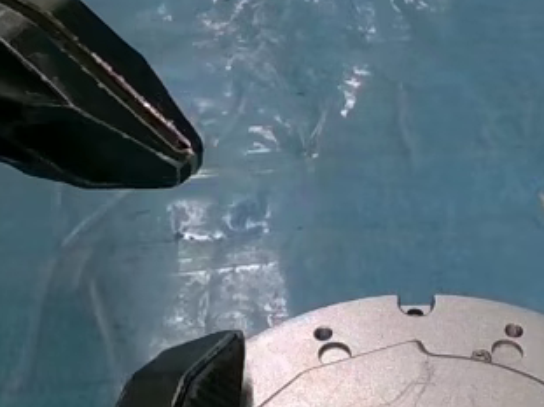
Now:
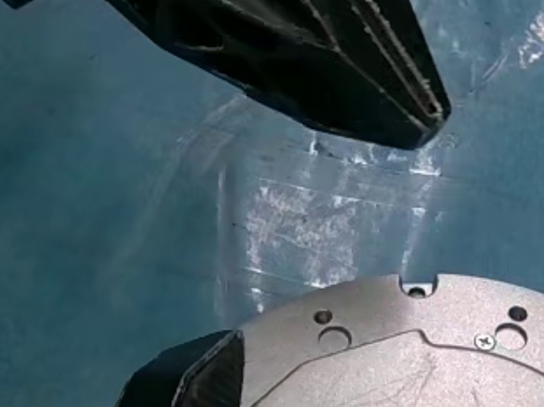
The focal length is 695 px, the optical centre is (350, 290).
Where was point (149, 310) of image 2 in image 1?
out of view
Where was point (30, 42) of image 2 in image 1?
out of view
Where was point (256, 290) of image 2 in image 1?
hidden
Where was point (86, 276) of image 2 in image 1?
out of view
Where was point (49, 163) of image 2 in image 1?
out of view
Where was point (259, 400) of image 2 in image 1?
moved
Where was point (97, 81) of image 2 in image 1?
out of view
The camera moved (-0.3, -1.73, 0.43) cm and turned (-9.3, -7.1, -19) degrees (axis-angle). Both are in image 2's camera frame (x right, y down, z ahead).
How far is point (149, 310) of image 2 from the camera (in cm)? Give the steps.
Same point in image 1: out of view, so can't triangulate
Estimated depth ≈ 14.4 cm
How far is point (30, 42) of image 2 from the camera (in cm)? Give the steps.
Same point in image 1: out of view, so can't triangulate
Estimated depth ≈ 18.1 cm
